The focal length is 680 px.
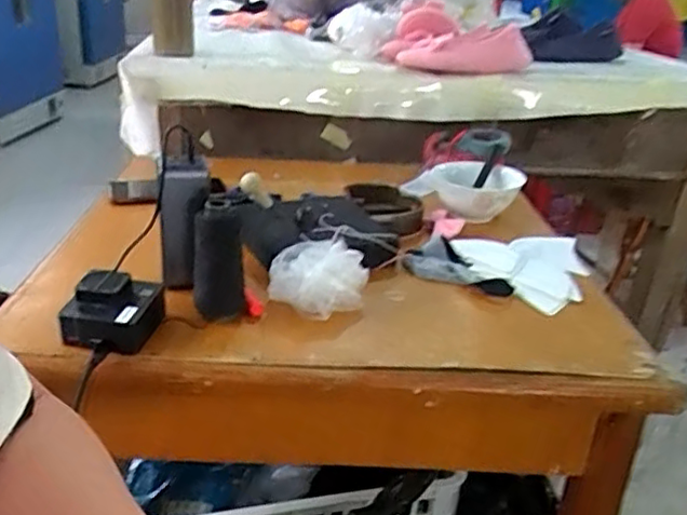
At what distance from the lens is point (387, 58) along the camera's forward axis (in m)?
1.224

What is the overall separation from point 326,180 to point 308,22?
622mm

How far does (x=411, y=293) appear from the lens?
72.3 cm

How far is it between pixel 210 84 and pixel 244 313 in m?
0.574

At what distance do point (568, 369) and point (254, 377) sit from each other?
0.280 m

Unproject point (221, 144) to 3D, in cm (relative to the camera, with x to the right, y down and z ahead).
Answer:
(-20.5, -19.1, 114.8)

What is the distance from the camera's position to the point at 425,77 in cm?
113.3

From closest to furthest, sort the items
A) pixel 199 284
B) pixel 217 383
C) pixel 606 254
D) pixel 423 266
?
1. pixel 217 383
2. pixel 199 284
3. pixel 423 266
4. pixel 606 254

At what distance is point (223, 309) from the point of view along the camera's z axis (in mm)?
656

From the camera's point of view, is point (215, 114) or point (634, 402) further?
point (215, 114)

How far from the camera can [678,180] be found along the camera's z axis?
3.963 feet

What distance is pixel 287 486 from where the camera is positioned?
0.923 m

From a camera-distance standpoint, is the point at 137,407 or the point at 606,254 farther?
the point at 606,254

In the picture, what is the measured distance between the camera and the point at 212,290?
64.4 centimetres

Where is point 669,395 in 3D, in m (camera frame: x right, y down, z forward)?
(0.277, 0.118, 0.588)

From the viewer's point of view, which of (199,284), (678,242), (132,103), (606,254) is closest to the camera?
(199,284)

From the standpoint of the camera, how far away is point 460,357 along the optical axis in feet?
1.978

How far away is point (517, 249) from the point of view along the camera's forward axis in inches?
32.51

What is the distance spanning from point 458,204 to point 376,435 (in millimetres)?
386

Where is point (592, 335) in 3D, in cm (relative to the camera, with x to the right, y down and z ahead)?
(23.8, 7.5, 65.8)

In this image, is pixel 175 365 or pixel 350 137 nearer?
pixel 175 365

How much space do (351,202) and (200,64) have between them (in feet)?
1.334

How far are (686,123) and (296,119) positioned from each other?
2.130ft
